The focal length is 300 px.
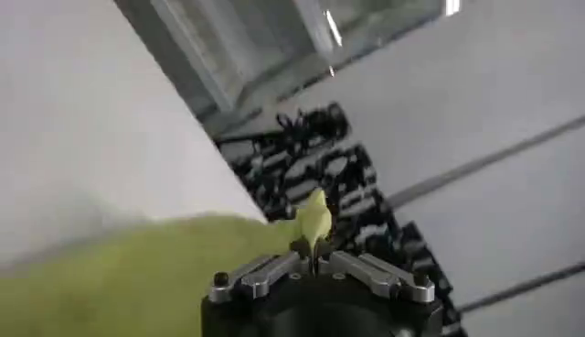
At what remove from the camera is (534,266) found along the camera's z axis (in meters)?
2.353

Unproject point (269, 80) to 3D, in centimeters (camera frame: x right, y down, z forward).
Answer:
(-9.4, -35.8, 117.0)

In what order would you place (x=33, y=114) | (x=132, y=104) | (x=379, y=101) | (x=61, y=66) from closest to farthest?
(x=33, y=114), (x=61, y=66), (x=132, y=104), (x=379, y=101)

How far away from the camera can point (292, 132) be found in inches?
48.81

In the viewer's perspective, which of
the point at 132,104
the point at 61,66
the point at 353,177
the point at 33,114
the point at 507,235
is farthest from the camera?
the point at 507,235

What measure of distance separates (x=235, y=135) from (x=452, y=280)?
2045 millimetres

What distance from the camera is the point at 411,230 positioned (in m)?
1.991

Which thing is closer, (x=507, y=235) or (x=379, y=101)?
(x=379, y=101)

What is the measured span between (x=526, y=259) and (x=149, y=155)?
9.356ft

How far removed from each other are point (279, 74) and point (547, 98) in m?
1.585

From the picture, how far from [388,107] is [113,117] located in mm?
1532

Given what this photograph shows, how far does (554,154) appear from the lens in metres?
1.868

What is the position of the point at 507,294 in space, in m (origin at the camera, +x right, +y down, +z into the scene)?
(1.723, 0.978, 2.404)

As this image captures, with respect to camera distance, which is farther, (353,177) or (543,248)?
(543,248)

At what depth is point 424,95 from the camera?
1632 mm

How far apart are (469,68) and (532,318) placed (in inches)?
90.92

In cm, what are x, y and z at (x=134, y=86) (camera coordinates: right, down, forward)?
(-20.8, -11.2, 39.3)

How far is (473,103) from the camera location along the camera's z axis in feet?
5.513

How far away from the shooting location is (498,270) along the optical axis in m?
2.338

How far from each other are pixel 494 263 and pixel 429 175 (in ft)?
3.451

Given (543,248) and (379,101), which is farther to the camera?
(543,248)

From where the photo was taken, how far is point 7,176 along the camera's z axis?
0.659 ft

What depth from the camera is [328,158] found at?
1238mm
